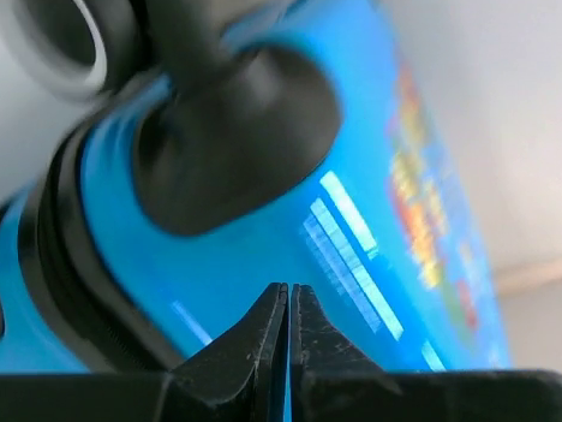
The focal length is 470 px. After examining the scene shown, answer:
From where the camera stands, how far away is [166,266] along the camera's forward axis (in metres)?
0.190

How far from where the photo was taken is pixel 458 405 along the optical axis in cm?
3.1

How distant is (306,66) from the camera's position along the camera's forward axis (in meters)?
0.194

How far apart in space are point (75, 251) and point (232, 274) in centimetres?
7.2

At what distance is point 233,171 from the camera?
175 millimetres

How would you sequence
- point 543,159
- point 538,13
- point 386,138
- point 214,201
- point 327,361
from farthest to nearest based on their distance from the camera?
point 543,159
point 538,13
point 386,138
point 214,201
point 327,361

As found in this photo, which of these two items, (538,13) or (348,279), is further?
(538,13)

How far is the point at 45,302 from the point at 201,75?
0.125m

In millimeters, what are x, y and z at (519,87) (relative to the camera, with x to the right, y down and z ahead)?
(314, -163, 607)

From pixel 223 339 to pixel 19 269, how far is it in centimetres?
16.8

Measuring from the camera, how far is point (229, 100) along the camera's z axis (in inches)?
6.87

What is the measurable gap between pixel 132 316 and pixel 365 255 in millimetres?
102

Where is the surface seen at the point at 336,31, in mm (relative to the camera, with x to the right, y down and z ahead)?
(28, -90, 240)

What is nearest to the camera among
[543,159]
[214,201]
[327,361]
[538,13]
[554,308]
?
[327,361]

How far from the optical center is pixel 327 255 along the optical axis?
0.178m

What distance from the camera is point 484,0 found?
0.529 meters

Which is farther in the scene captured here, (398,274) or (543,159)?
(543,159)

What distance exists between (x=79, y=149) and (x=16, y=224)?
56 mm

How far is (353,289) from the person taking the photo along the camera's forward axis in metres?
0.184

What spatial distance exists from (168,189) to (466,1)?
48.8 cm

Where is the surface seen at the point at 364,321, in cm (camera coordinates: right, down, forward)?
(3.4, 4.5, 18.8)

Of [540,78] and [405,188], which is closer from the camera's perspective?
[405,188]

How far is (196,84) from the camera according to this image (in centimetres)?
17.9
